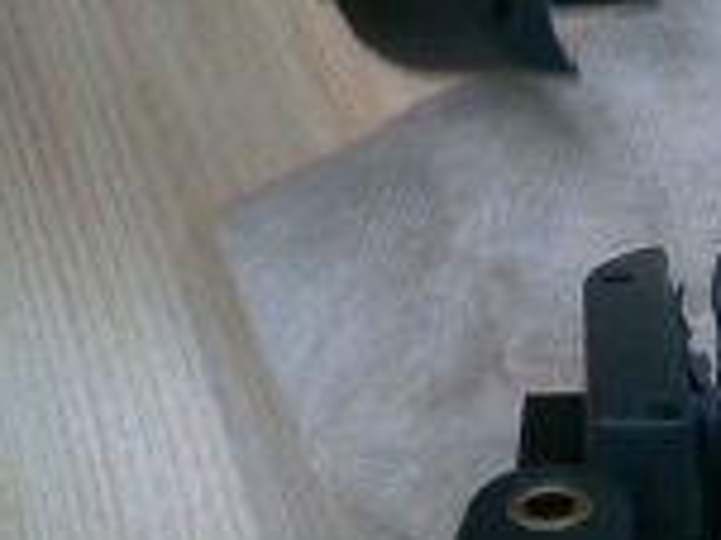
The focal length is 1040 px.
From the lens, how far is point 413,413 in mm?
144

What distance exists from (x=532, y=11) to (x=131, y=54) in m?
0.099

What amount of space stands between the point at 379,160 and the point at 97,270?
4.7 centimetres

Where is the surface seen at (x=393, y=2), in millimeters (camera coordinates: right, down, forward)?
(4, -28, 109)

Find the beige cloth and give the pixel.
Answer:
(551, 241)

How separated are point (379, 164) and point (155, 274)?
0.127 feet

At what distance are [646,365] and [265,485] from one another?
0.094 metres

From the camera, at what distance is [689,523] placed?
6.1 centimetres

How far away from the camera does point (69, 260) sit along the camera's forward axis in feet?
0.574

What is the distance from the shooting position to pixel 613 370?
6.7cm

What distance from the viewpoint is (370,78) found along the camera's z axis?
179 millimetres

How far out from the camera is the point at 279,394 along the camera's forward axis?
0.158m

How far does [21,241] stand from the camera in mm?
178

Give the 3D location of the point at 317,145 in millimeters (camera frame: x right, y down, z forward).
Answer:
(-6, -20, 175)

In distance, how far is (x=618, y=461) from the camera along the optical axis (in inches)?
2.43
